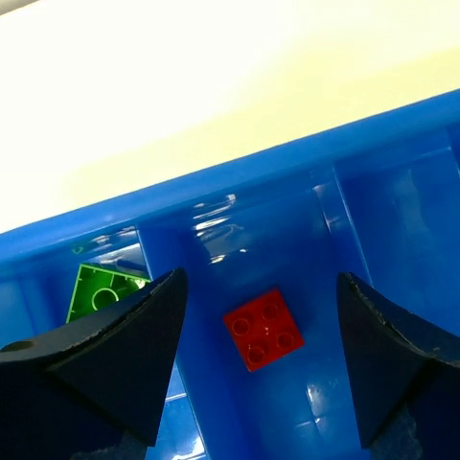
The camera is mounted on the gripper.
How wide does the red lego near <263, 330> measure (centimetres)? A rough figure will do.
3 centimetres
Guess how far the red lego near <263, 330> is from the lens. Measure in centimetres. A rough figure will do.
19 centimetres
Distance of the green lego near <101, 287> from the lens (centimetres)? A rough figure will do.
19 centimetres
